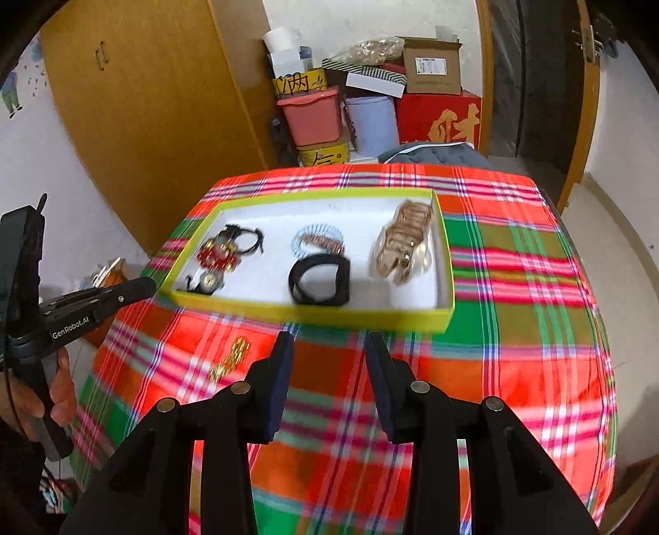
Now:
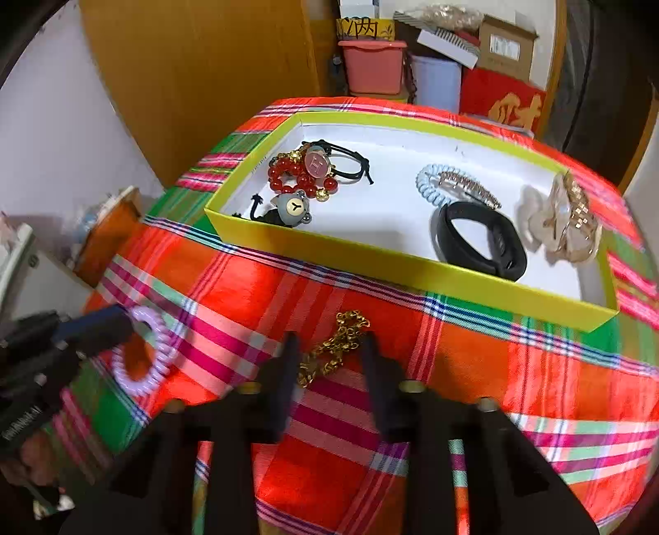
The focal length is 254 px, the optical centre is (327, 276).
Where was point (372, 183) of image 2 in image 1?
[263, 252]
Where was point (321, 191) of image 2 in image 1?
[228, 266]
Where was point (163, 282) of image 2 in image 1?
[145, 334]
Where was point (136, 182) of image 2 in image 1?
[122, 254]
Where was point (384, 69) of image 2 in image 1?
[320, 119]
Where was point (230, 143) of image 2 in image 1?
[182, 229]
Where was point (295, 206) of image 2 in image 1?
[208, 281]
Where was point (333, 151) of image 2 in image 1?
[240, 232]
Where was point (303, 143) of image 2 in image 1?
[225, 226]
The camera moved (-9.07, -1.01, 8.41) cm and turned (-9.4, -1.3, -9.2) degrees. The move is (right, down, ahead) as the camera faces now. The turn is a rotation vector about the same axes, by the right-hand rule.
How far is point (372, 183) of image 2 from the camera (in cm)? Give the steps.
Match in image 1: (263, 252)
Lens distortion: small
Without the rotation = (263, 252) rotated by (9.4, 1.3, 9.2) degrees = (275, 199)
Disparity in x = 275 - 372 = -97 px
Pixels from centre = 275 - 327 = -52 px
Depth = (focal length × move right - pixels from centre × move ahead) / disparity = (254 × (-9.07) - (-52) × 8.41) / (-97) = (-2303.78 - (-437.32)) / (-97) = -1866.46 / (-97) = 19.2 cm
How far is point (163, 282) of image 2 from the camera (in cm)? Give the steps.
Match in image 1: (145, 334)
Lens distortion: too large to triangulate
Depth ≈ 16.1 cm
